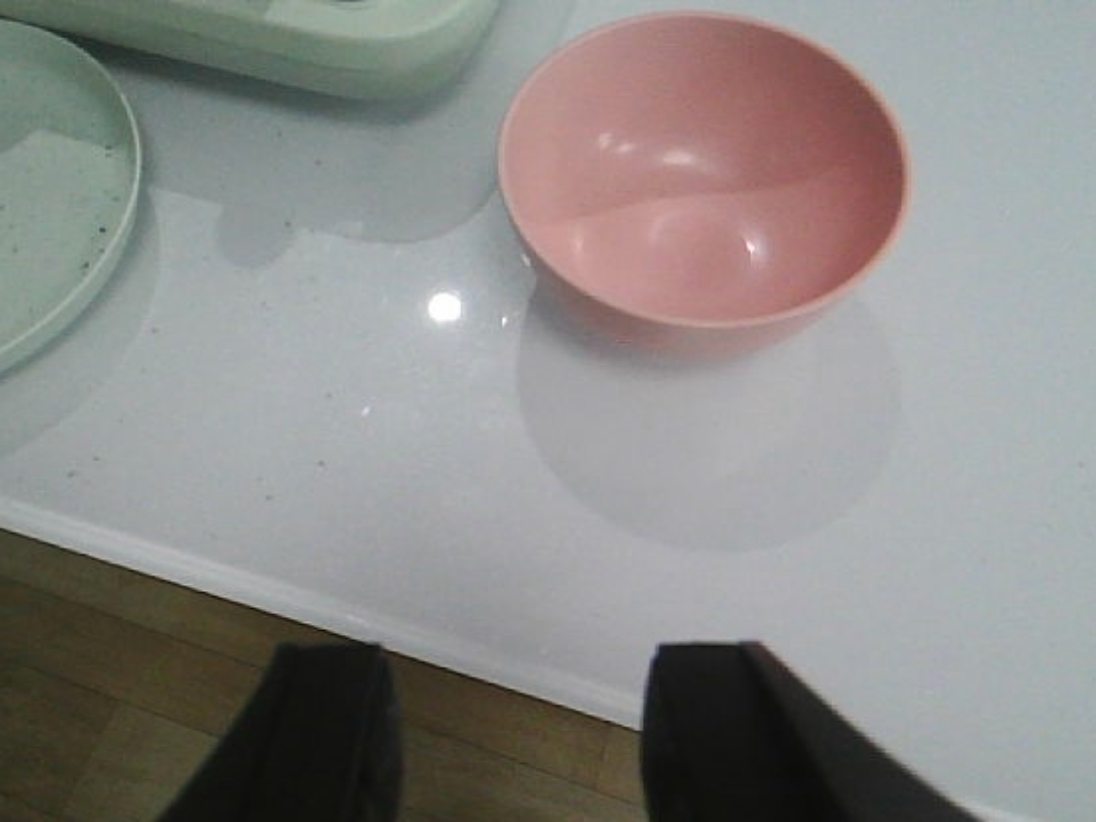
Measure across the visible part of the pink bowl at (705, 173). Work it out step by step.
Real span ~ 13.3 cm
Edge pixels: (500, 137), (906, 204)
Apparent span = sqrt((906 - 500)**2 + (204 - 137)**2) = 411 px
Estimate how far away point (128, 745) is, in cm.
108.1
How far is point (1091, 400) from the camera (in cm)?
34.9
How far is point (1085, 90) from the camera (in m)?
0.414
